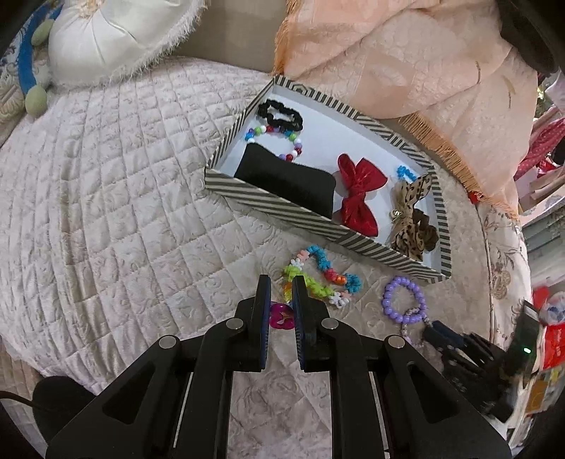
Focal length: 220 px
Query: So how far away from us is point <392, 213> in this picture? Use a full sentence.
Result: Seen from the camera, point <392, 213> lies at a depth of 272 mm.
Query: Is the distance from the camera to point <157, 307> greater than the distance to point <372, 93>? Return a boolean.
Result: false
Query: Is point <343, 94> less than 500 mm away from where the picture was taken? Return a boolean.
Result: true
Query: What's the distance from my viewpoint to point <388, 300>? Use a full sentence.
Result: Relative to the camera, point <388, 300> sits at a depth of 217 mm.
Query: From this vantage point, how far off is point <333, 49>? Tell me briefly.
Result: The photo places point <333, 49> at a depth of 276 mm.
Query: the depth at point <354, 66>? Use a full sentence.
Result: The estimated depth of point <354, 66> from the camera is 307 mm.
